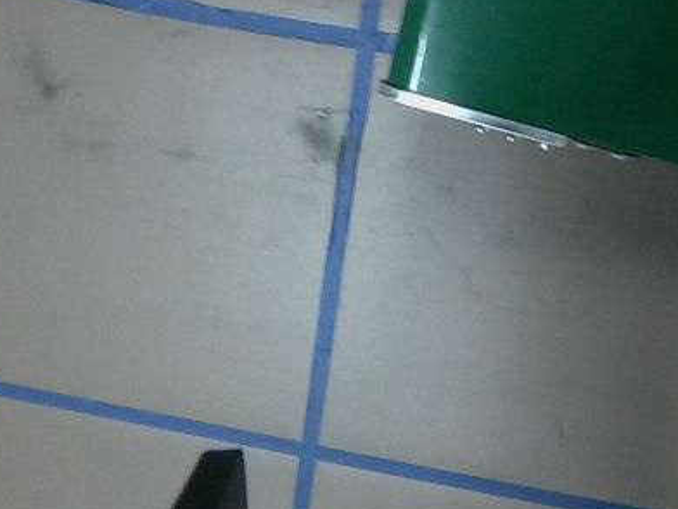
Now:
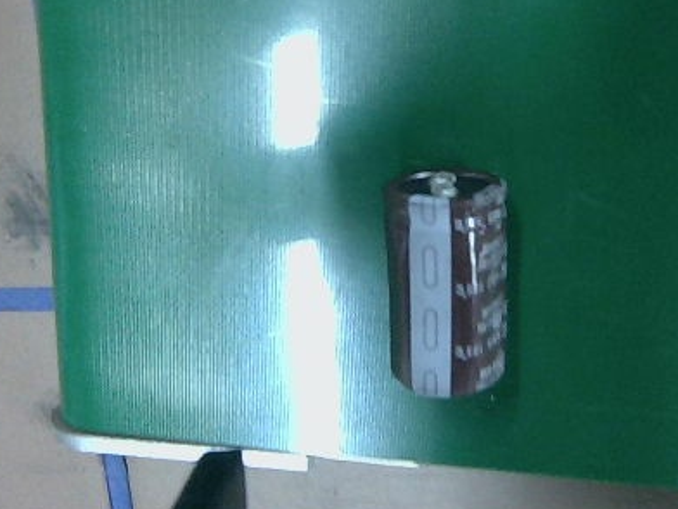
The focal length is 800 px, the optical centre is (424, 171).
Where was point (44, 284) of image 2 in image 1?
[331, 23]
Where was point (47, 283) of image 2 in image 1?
[336, 20]
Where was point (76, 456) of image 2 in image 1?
[317, 166]
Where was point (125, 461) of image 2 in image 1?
[354, 176]
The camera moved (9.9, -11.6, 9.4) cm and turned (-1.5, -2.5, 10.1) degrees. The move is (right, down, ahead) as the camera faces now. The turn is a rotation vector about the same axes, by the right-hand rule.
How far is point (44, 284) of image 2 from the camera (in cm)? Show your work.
In image 1: (331, 23)
Lens distortion: small
With the camera's turn undone = (331, 23) rotated by (1.5, 2.5, -10.1) degrees = (339, 18)
Disparity in x = 339 - 44 = 295 px
Pixels from centre = 339 - 424 = -85 px
Depth = (focal length × move right - pixels from centre × move ahead) / disparity = (800 × 9.9 - (-85) × 9.4) / 295 = (7920 - (-799)) / 295 = 8719 / 295 = 29.6 cm
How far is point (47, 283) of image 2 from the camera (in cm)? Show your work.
In image 1: (336, 20)
Lens distortion: small
With the camera's turn undone = (336, 20) rotated by (1.5, 2.5, -10.1) degrees = (344, 14)
Disparity in x = 344 - 47 = 297 px
Pixels from centre = 344 - 424 = -80 px
Depth = (focal length × move right - pixels from centre × move ahead) / disparity = (800 × 9.9 - (-80) × 9.4) / 297 = (7920 - (-752)) / 297 = 8672 / 297 = 29.2 cm
